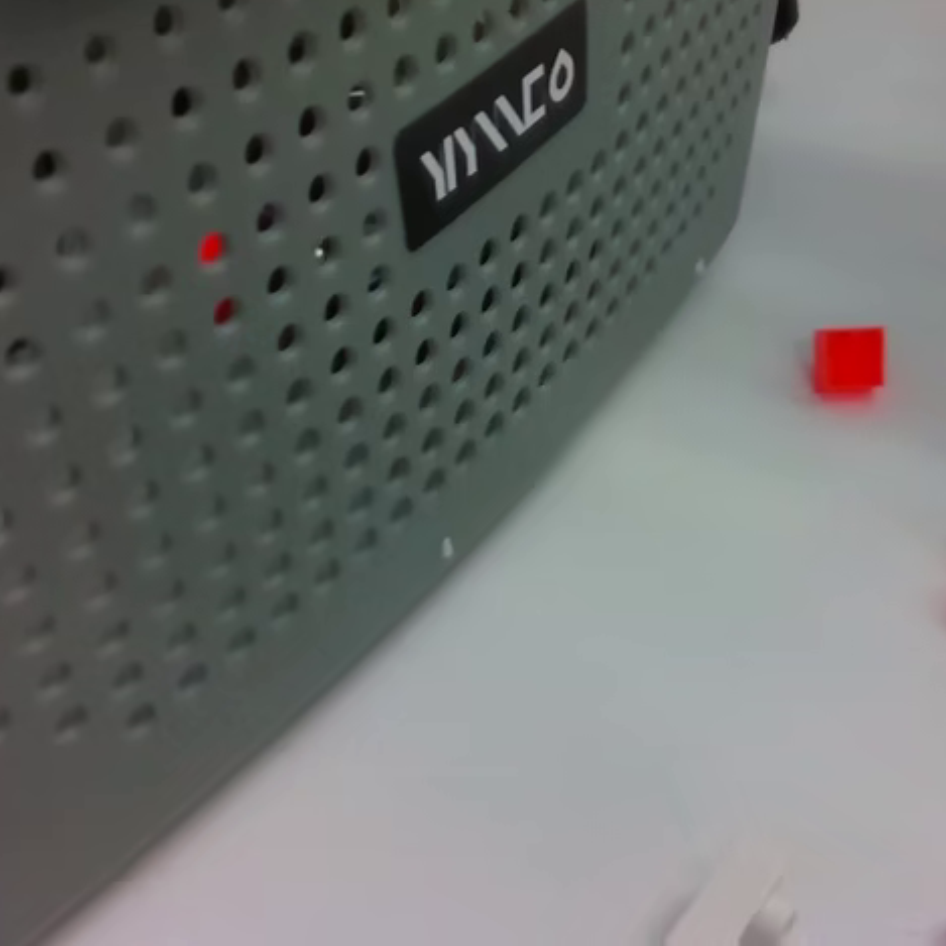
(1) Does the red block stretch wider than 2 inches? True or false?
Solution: false
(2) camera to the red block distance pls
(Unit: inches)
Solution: 12.5
